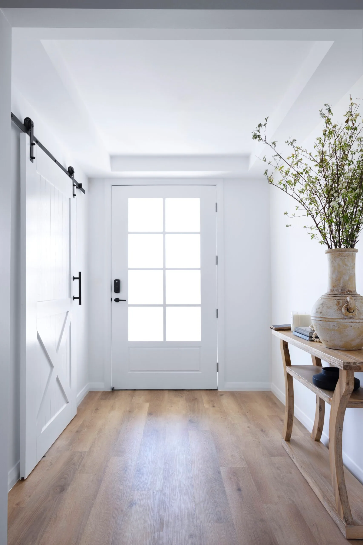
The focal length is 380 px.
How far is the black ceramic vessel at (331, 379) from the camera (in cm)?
203.7
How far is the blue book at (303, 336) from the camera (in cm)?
222.9
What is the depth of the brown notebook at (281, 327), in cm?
267.4
